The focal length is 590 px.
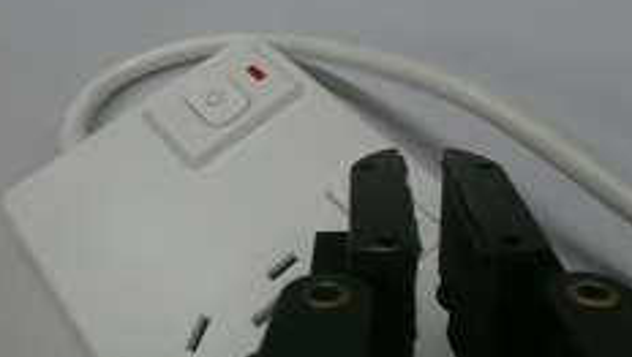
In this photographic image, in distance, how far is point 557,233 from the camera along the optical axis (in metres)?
0.160

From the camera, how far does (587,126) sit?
0.177 meters

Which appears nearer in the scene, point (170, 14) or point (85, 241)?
point (85, 241)

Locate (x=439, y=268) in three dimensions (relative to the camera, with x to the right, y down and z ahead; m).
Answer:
(0.022, 0.016, 0.105)

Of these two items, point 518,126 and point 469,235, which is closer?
point 469,235

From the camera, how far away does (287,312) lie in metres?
0.070

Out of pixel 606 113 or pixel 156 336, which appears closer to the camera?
pixel 156 336

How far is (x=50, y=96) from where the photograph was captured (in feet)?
0.715

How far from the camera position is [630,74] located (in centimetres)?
18.6

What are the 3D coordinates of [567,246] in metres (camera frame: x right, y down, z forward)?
(0.069, 0.019, 0.158)

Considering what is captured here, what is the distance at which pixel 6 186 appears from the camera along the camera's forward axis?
0.198 metres

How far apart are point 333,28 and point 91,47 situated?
9.2 cm

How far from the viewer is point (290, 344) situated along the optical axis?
6.4 cm

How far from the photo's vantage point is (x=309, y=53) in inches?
7.68

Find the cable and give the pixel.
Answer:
(554, 148)

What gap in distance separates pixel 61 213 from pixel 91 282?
0.023 metres

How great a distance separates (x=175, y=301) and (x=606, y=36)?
16.4 centimetres

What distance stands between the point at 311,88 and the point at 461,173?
0.082 m
